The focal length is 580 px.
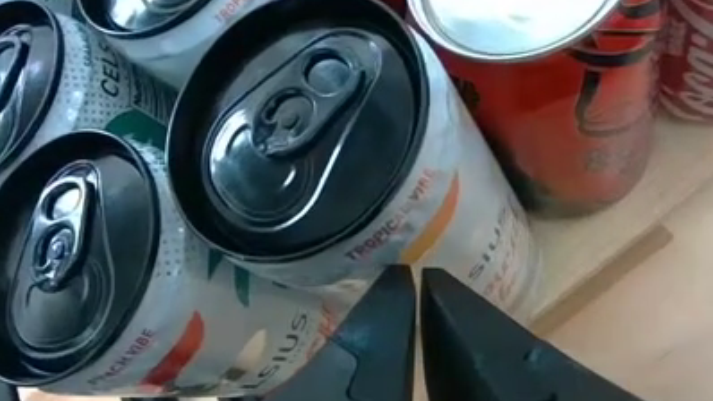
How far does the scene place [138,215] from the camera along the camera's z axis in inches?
4.56

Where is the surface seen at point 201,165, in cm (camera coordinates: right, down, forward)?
(-3.0, -0.7, 11.4)

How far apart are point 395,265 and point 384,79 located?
3.4 centimetres

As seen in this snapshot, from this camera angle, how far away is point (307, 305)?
0.491 ft

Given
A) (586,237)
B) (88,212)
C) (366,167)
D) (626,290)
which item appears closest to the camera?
(366,167)

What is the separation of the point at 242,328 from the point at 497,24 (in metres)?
0.089

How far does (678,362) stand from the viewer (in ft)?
0.789

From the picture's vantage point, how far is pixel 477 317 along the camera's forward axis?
8.2cm

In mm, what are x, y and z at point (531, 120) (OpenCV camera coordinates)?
(44, -20, 146)

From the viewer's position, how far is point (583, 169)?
0.178 m

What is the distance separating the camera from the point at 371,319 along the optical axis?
0.264 ft

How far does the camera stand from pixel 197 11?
128 millimetres

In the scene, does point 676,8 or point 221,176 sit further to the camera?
point 676,8

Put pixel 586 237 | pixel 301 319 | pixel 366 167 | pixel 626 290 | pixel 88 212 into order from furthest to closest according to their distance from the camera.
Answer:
pixel 626 290 → pixel 586 237 → pixel 301 319 → pixel 88 212 → pixel 366 167

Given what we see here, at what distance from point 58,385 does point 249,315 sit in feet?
0.129

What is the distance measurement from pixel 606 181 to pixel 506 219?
6.5cm

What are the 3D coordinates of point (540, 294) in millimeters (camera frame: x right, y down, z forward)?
(72, 37, 228)

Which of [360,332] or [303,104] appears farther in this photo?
[303,104]

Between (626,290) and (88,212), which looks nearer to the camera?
(88,212)

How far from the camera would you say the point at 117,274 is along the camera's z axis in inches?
4.45

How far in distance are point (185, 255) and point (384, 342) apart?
0.053 meters

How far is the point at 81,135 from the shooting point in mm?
127

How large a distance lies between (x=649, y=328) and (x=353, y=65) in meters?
0.207
